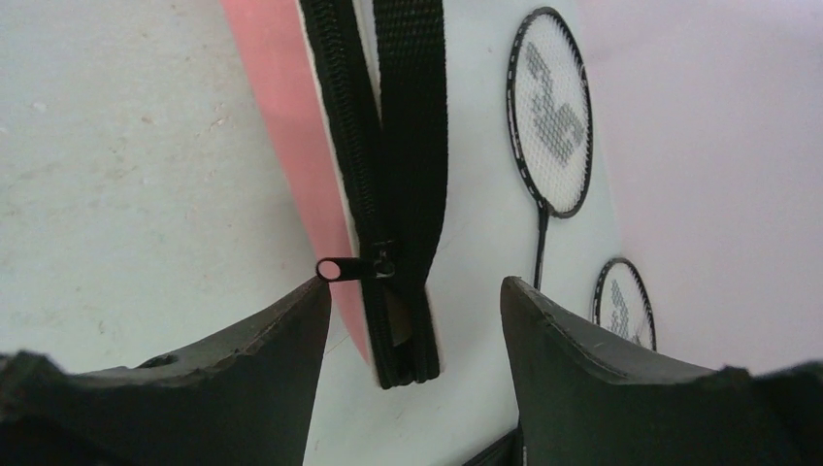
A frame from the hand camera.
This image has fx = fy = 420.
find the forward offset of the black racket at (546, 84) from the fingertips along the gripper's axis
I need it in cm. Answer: About 32.8 cm along the axis.
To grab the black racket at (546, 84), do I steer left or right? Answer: For the black racket at (546, 84), it's right.
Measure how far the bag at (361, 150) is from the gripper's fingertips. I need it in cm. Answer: approx 5.1 cm
